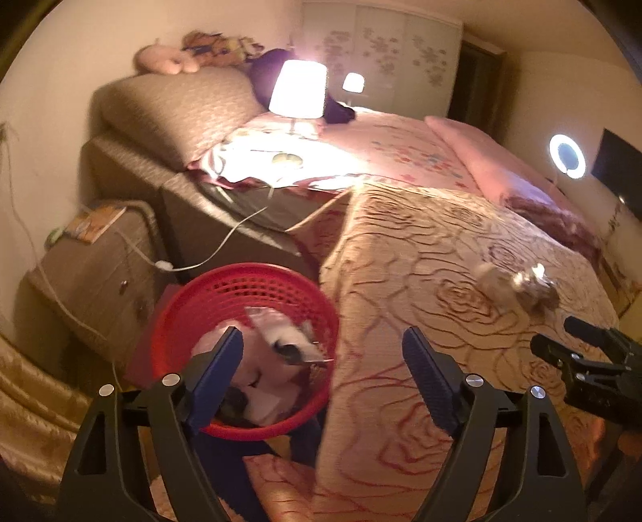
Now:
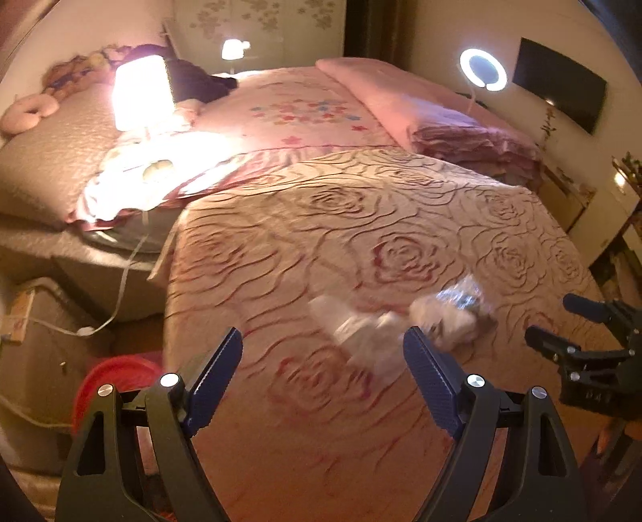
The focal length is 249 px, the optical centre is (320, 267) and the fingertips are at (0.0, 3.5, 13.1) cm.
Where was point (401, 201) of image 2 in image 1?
[503, 230]
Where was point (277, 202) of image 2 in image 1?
[429, 202]
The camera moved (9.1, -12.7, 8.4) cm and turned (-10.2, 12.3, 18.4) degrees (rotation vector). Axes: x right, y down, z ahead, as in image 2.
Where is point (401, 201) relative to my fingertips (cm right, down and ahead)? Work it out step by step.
Same point in image 1: (503, 230)
Lens distortion: too large to triangulate
Estimated depth ≈ 27.6 cm
Right of the camera ≈ 9.6 cm
Down from the camera ≈ -7.8 cm
From the fingertips = (right, down, depth) - fingertips = (9.6, -7.8, 27.6) - (0.0, 3.5, 13.1) = (9.6, -11.3, 14.5) cm
Would the fingertips close on that exact spot? no
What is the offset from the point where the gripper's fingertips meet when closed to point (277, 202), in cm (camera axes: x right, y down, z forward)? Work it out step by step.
Same point in image 1: (429, 202)
Lens distortion: too large to triangulate
Estimated depth ≈ 25.9 cm
Right of the camera ≈ -4.7 cm
Down from the camera ≈ -7.0 cm
From the fingertips = (right, down, depth) - fingertips = (-4.7, -7.0, 25.9) - (0.0, 3.5, 13.1) = (-4.7, -10.5, 12.8) cm
Would the fingertips close on that exact spot? no
